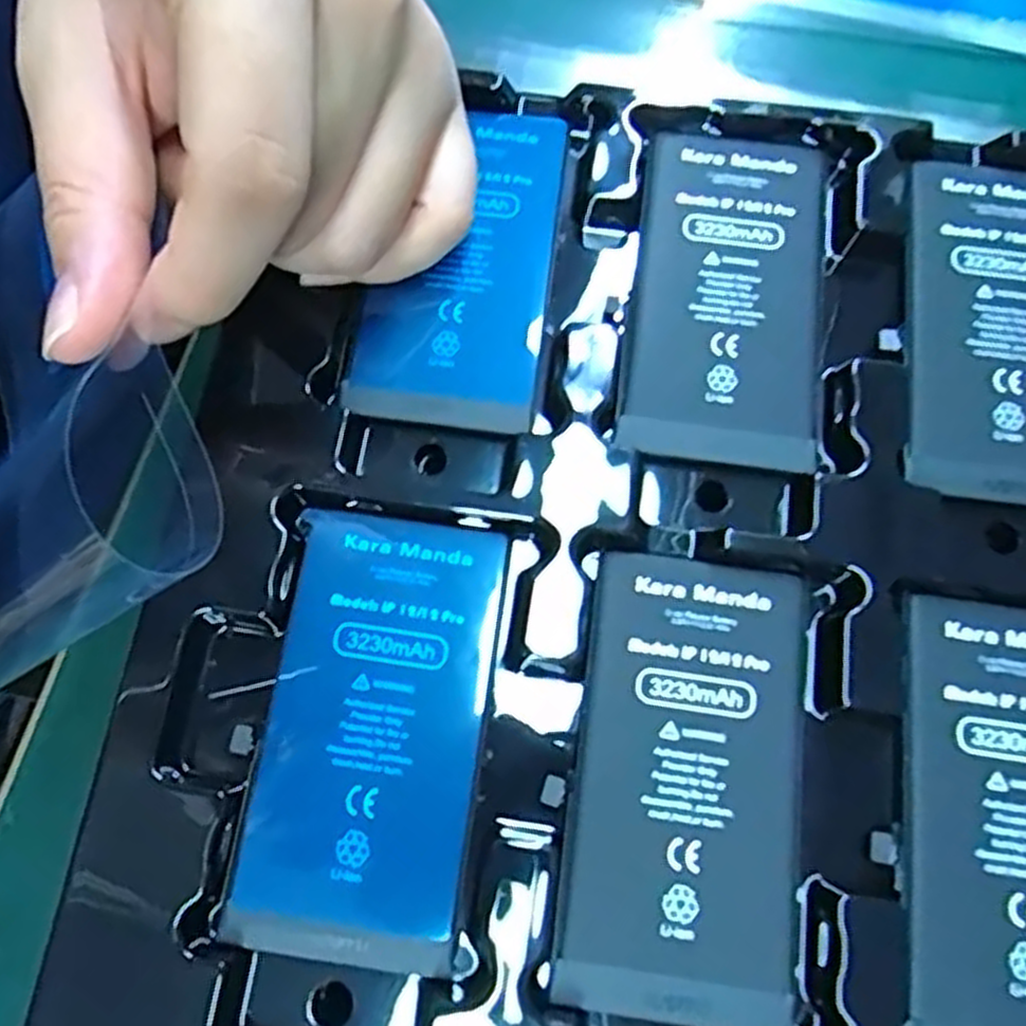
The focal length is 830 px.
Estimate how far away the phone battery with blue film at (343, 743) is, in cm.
16.5
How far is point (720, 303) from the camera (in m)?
0.188
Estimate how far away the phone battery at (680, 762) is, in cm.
16.1
